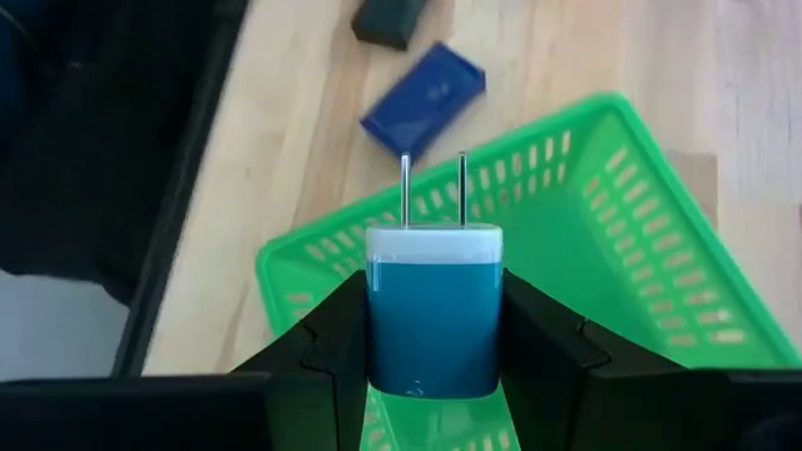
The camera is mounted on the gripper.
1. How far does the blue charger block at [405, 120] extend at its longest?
That's around 2.5 inches.
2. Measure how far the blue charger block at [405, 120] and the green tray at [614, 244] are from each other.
4.7 inches
